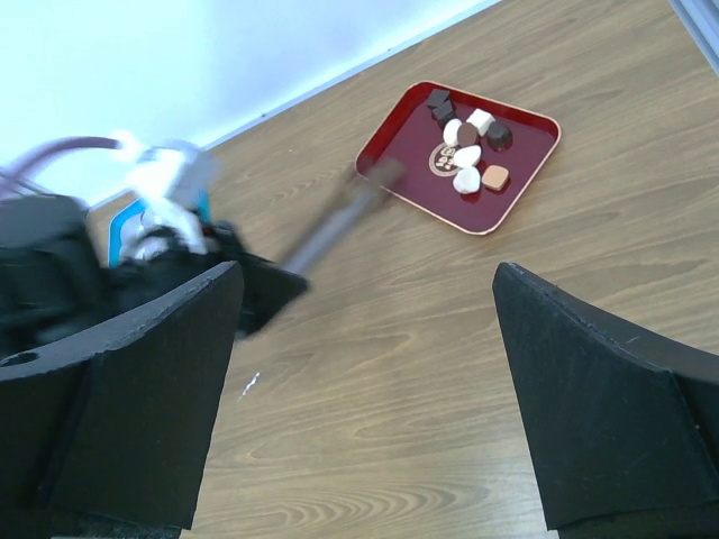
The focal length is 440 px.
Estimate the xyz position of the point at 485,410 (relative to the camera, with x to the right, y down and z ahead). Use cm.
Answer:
(12.4, 14.3, 45.0)

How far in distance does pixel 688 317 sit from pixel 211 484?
1.909ft

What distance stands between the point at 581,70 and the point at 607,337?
59.9 centimetres

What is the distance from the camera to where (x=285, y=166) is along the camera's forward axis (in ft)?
2.460

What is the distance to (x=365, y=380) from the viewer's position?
0.533 m

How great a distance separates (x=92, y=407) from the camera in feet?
0.252

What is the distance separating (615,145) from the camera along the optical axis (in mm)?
503

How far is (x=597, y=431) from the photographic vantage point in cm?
9.0

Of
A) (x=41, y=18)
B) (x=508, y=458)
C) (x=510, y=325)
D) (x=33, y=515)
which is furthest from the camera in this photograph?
(x=41, y=18)

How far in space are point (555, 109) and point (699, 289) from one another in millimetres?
282

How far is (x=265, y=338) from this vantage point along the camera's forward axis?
638mm

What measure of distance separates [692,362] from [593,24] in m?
0.670

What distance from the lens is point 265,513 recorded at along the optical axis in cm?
52.0

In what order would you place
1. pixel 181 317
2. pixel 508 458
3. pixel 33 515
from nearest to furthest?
pixel 33 515 → pixel 181 317 → pixel 508 458

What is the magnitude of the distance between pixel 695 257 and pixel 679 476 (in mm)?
441

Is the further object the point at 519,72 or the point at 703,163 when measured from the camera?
the point at 519,72

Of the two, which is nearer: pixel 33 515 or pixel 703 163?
pixel 33 515

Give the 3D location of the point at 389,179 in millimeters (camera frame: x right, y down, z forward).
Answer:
(34, -129, 617)

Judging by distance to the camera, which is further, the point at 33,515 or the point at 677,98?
the point at 677,98

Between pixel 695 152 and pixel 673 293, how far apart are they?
0.163 meters

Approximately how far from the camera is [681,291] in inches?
16.13

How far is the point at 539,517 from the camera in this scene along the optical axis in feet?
1.276

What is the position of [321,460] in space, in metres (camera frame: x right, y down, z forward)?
(-0.051, 0.223, 0.514)
